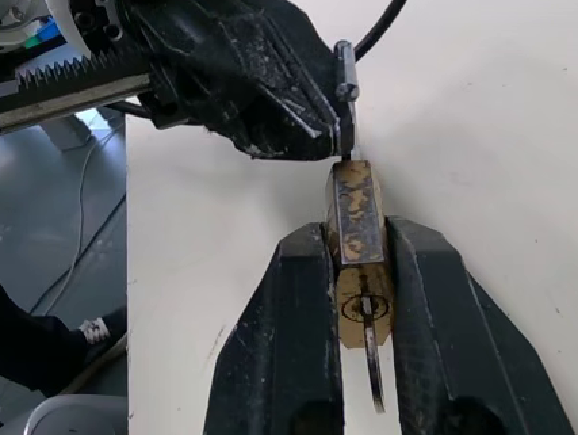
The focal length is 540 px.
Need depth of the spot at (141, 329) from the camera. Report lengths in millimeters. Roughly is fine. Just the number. 254
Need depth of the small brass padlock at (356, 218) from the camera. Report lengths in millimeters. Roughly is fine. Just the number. 89
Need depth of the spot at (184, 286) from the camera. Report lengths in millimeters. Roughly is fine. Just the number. 260
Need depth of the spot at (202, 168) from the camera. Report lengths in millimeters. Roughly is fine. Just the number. 307
